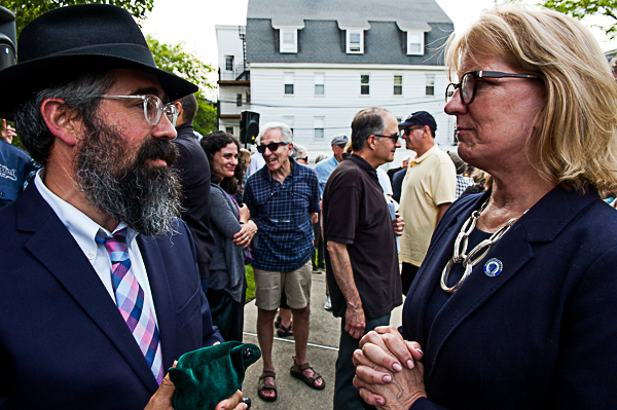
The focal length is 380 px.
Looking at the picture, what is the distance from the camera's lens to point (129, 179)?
5.17ft

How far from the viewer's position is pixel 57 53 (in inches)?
55.9

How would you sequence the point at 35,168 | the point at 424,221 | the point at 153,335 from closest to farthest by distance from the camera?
the point at 153,335
the point at 35,168
the point at 424,221

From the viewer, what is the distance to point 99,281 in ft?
4.19

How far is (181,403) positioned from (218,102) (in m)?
34.1

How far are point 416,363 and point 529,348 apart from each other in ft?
1.39

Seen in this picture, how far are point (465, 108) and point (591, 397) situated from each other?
3.31ft

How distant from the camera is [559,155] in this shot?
1248mm

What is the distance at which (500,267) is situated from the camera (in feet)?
4.03

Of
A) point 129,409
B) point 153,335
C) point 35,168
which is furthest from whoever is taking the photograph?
point 35,168

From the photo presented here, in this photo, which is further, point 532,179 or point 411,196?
point 411,196

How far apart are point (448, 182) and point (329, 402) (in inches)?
97.1

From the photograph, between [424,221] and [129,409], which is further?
[424,221]

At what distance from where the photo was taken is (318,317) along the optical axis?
17.3 feet

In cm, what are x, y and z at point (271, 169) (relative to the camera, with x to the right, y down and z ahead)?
(-38, -37, 391)

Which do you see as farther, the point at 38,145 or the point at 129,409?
the point at 38,145

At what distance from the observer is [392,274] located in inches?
121

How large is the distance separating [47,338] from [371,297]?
88.2 inches

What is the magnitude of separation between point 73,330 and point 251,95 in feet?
90.4

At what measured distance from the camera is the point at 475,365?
1.19 m

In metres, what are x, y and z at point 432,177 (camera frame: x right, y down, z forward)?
(1.33, -0.30, 4.05)

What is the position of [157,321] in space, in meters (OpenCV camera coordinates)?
(-0.59, 0.45, 1.47)

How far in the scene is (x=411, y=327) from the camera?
5.17ft
